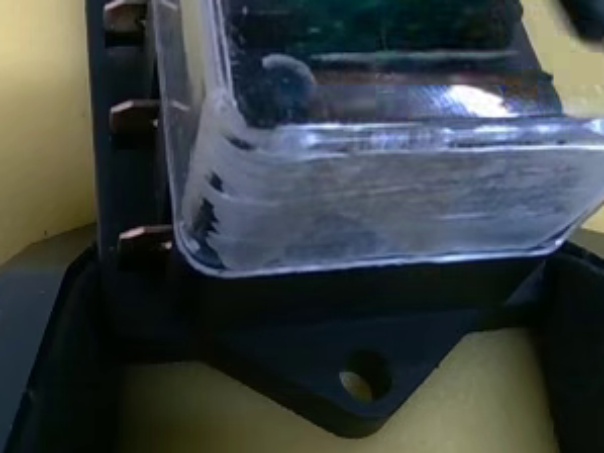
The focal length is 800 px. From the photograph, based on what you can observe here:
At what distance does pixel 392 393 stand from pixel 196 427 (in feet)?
0.077

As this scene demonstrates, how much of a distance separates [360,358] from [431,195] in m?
0.020

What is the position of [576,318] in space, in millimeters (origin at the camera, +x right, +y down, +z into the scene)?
(28, 9, 83)

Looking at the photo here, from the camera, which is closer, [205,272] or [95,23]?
[205,272]

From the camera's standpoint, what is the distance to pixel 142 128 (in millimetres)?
86

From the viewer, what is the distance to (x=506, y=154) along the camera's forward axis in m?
0.072

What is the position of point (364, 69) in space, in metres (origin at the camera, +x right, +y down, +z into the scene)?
(0.006, -0.014, 0.071)

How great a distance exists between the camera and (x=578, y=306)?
82mm

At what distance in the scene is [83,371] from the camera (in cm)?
7.4

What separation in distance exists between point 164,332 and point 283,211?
2.0 cm

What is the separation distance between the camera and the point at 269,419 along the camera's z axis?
93 mm

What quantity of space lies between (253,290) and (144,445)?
27 mm

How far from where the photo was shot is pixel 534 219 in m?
0.084

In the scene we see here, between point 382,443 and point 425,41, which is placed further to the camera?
point 382,443

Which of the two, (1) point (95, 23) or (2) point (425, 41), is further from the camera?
(1) point (95, 23)

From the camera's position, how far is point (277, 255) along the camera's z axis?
7.0 centimetres

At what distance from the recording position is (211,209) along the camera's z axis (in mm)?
68

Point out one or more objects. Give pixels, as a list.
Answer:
- clear cover (409, 162)
